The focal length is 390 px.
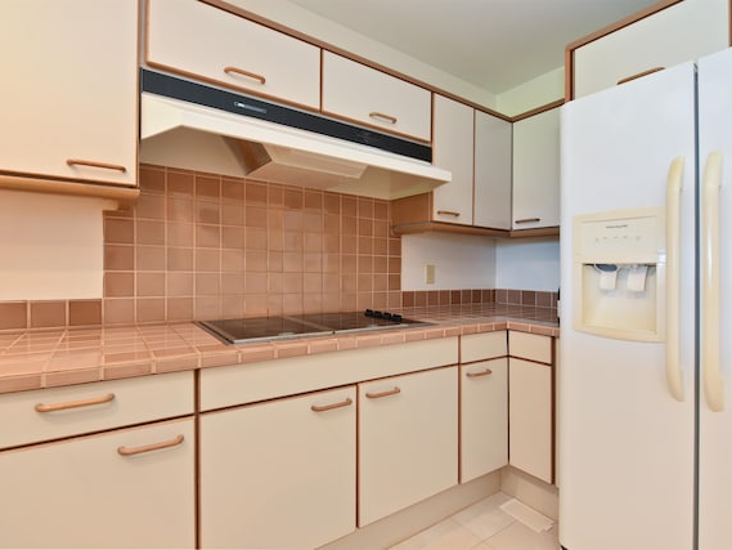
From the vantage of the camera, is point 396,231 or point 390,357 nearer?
point 390,357

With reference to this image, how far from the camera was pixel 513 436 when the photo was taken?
71.6 inches

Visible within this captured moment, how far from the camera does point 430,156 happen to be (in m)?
1.93

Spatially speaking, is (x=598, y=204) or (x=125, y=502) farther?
(x=598, y=204)

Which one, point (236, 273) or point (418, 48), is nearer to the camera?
point (236, 273)

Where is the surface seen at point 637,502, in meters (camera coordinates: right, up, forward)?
(0.84, -0.70, 1.19)

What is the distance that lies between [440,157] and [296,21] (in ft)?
3.10

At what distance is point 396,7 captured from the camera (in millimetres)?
1810

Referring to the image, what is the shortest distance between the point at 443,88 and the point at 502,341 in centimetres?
159

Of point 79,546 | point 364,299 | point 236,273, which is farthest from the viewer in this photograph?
point 364,299

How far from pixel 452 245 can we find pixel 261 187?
1.24 meters

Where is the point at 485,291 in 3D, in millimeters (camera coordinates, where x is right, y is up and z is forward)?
(813, -112, 2622)

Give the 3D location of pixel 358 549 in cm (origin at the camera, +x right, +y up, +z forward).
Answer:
(-3, -103, 147)

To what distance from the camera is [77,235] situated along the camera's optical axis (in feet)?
4.58

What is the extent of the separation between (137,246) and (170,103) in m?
0.57

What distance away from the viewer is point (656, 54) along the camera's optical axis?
148cm

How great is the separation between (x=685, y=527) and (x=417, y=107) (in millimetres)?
1839

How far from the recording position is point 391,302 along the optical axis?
2.19 m

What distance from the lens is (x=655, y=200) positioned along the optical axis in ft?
3.74

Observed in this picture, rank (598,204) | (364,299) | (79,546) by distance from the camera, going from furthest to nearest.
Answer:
1. (364,299)
2. (598,204)
3. (79,546)

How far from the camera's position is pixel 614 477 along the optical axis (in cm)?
125

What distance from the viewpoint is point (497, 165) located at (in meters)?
2.24

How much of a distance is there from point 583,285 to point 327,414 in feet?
3.18
